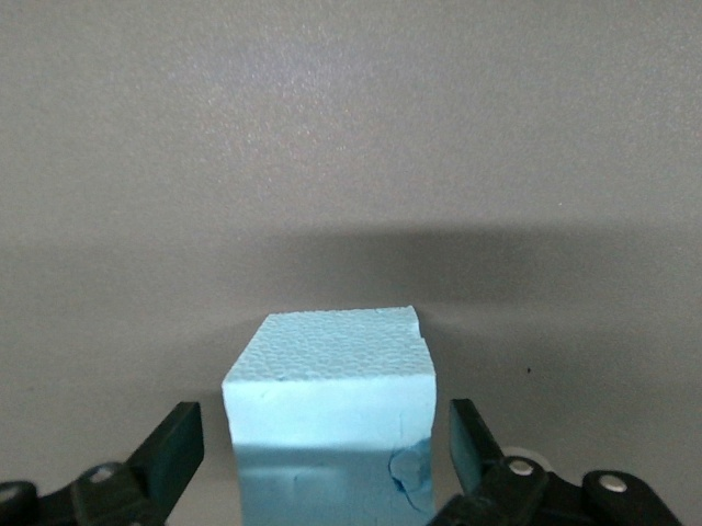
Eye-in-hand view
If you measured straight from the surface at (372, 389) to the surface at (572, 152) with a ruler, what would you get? approx 11.2 centimetres
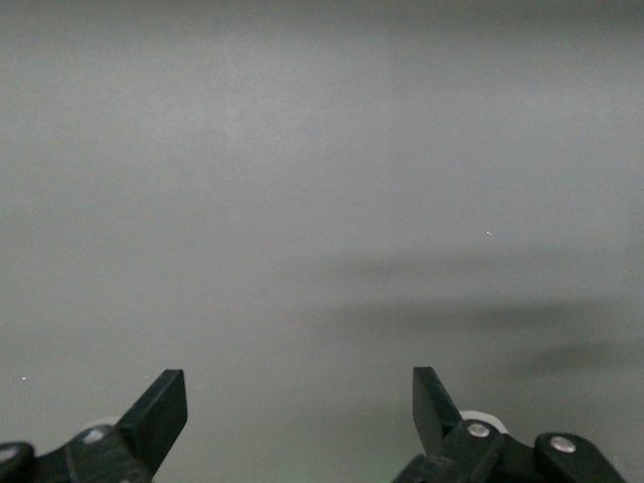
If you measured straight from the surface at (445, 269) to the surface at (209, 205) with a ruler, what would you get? approx 34.5 centimetres
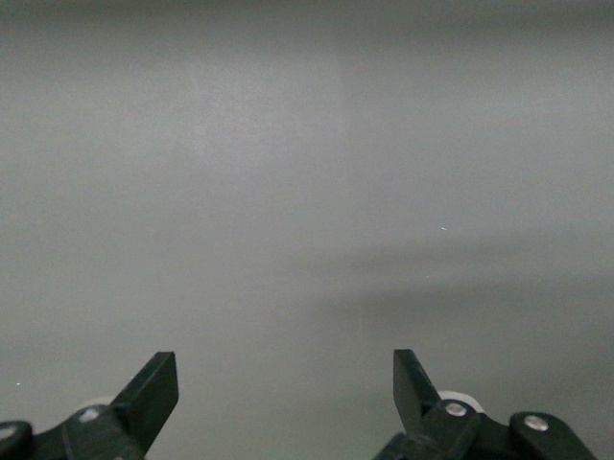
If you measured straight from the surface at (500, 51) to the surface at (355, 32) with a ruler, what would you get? approx 20.8 centimetres
